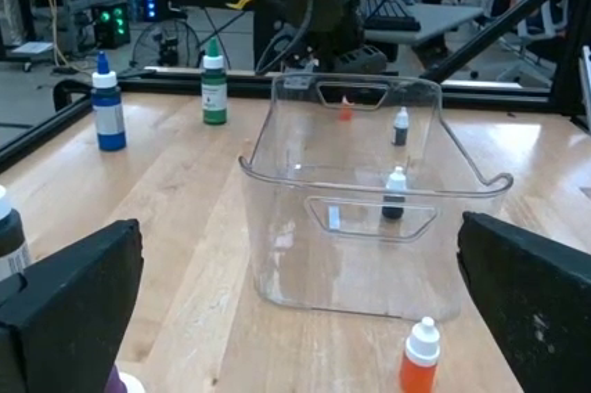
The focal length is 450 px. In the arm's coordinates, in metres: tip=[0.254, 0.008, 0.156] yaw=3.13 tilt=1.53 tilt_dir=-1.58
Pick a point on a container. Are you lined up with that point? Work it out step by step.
Container: at (342, 260)
Spot straight below the gripper: below the image
Error right in the image ≈ 0.045 m
Error up in the image ≈ 0.137 m
Image right, in the arm's axes = (cos(yaw), sin(yaw)) = (cos(3.13), sin(3.13)) = (-1.000, 0.012)
Image up, in the arm's axes = (-sin(yaw), cos(yaw)) = (-0.012, -1.000)
Move = error right · image right + error up · image up = 0.045 · (-1.000, 0.012) + 0.137 · (-0.012, -1.000) = (-0.047, -0.136) m
Goal = tip + move = (0.254, 0.008) + (-0.047, -0.136) = (0.207, -0.128) m
Distance to move = √((-0.047)² + (-0.136)²) = 0.144 m
Lined up (within 0.02 m)? 0.144 ≥ 0.02, so no
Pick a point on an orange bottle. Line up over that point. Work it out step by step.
Orange bottle: at (422, 342)
Spot straight below the gripper: below the image
Error right in the image ≈ 0.079 m
Error up in the image ≈ 0.084 m
Image right, in the arm's axes = (cos(yaw), sin(yaw)) = (cos(3.13), sin(3.13)) = (-1.000, 0.012)
Image up, in the arm's axes = (-sin(yaw), cos(yaw)) = (-0.012, -1.000)
Move = error right · image right + error up · image up = 0.079 · (-1.000, 0.012) + 0.084 · (-0.012, -1.000) = (-0.080, -0.083) m
Goal = tip + move = (0.254, 0.008) + (-0.080, -0.083) = (0.174, -0.075) m
Distance to move = √((-0.080)² + (-0.083)²) = 0.115 m
Lined up to begin with (within 0.02 m)? 0.115 ≥ 0.02, so no
